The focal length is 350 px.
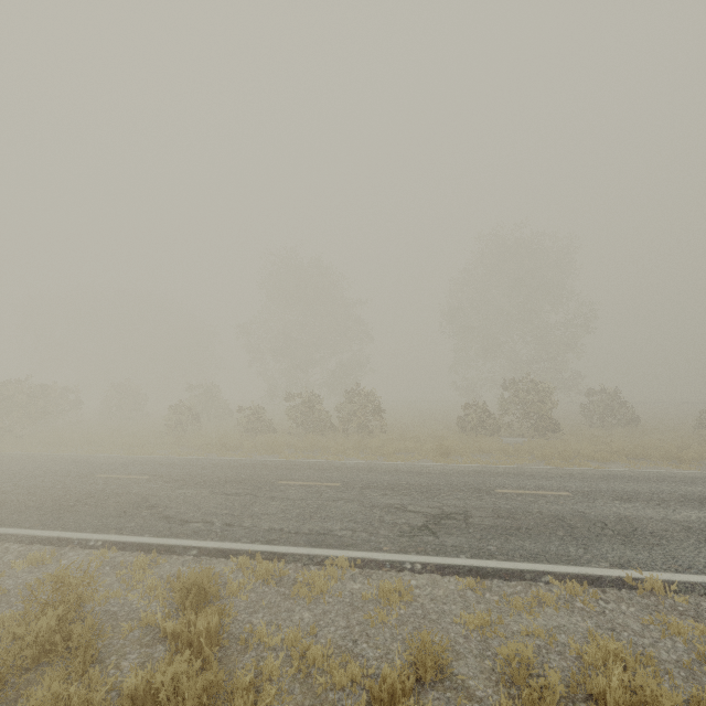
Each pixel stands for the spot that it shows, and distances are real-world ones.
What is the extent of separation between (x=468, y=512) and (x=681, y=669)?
4.01 meters

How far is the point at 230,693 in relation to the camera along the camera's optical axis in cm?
338

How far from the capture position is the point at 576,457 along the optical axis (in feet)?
48.3

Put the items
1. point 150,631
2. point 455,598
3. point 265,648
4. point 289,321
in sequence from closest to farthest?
1. point 265,648
2. point 150,631
3. point 455,598
4. point 289,321

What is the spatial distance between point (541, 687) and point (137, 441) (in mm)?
19706

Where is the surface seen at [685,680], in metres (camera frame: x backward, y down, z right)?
(-3.59, 3.33, 3.39)

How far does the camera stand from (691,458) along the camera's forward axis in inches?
523

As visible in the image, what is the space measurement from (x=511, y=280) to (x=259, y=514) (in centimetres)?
3177

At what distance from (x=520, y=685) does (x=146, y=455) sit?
15.9 m

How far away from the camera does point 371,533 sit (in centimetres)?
670

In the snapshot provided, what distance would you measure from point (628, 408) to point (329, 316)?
2772 centimetres

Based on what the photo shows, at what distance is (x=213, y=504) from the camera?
8242 millimetres

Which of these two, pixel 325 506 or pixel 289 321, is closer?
pixel 325 506

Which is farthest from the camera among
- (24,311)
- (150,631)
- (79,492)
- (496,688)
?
(24,311)

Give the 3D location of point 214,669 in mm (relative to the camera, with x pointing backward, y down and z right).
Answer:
(-3238, 2899, -1270)

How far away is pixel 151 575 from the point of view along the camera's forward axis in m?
5.64

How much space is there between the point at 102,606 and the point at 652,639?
702 centimetres

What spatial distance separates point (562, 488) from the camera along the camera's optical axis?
9.30 metres

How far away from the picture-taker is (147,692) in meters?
3.30

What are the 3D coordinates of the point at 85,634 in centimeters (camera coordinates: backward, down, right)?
(-375, 299, -284)

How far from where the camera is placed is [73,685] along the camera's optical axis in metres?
3.34

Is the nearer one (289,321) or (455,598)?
(455,598)
